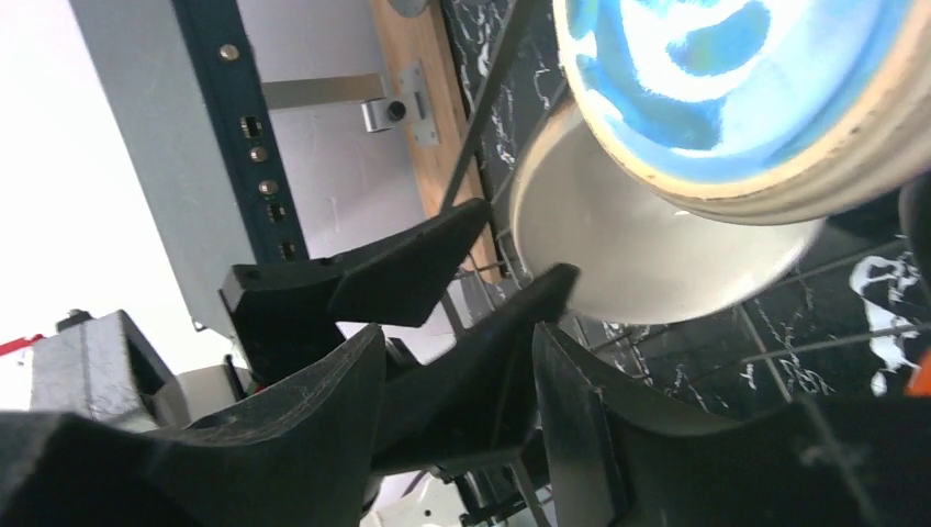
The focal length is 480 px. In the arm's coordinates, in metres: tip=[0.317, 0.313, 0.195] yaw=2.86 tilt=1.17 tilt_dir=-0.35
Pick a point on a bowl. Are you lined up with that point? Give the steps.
Bowl: at (668, 286)
Spot straight below the gripper: (828, 188)
Gap right in the picture: about 0.010 m (as if seen from straight overhead; perspective puts the point's pixel left of the landing spot)
Gap up in the picture: about -0.012 m
Picture right, in the arm's axes = (cos(yaw), sin(yaw)) = (cos(2.86), sin(2.86)) = (-0.961, 0.278)
Picture up, in the arm's axes = (-sin(yaw), cos(yaw)) = (-0.278, -0.961)
Move = gap right * picture right + gap up * picture up = 0.010 * (-0.961, 0.278) + (-0.012) * (-0.278, -0.961) = (-0.006, 0.014) m
Goal = tip + move = (0.317, 0.313) + (-0.006, 0.014) = (0.311, 0.327) m
Distance to move = sqrt((-0.006)^2 + 0.014^2) = 0.015 m
Lined up (within 0.02 m)? 0.015 < 0.02, so yes
